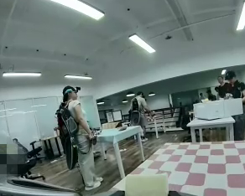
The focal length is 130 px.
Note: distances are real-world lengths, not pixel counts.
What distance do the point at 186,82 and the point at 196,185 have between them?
5.819 meters

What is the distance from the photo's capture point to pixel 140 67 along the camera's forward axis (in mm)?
5373

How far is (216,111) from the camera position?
140.1 cm

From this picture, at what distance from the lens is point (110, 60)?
6.171m

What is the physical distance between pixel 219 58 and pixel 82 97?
591.1 cm

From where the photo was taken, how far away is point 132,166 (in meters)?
2.167

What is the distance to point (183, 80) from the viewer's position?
5.459m

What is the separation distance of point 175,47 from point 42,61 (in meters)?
4.957

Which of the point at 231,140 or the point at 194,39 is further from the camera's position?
the point at 194,39

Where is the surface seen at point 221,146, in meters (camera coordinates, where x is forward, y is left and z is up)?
(0.538, -0.547, -0.245)

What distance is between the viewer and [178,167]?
0.443 meters

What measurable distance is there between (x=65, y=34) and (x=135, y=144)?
3.938 m

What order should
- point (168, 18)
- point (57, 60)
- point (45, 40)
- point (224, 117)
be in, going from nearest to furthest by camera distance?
point (224, 117) → point (168, 18) → point (45, 40) → point (57, 60)

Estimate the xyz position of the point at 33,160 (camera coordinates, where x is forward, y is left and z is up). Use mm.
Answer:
(2300, 1949, -1189)

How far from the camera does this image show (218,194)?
0.710 ft

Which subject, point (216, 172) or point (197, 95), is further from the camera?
point (197, 95)

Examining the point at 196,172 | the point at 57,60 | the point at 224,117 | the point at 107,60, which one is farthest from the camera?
the point at 107,60

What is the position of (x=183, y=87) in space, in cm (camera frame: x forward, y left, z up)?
(547.1, -272.4, 57.3)

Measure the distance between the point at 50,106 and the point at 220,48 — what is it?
22.268 feet

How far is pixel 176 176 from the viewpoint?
0.382 meters

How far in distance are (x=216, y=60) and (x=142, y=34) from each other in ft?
8.649

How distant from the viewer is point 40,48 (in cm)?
403.8

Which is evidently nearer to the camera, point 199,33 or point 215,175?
point 215,175
